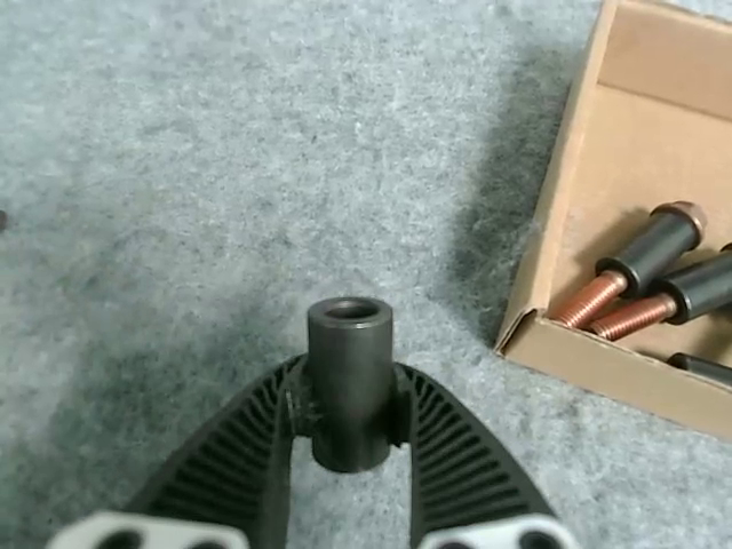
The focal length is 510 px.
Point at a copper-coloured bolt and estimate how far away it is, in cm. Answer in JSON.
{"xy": [671, 233], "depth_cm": 18.0}
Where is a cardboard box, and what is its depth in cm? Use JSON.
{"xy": [644, 142], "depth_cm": 21.9}
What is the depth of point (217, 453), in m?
0.090
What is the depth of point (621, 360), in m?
0.143
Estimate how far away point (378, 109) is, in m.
0.222
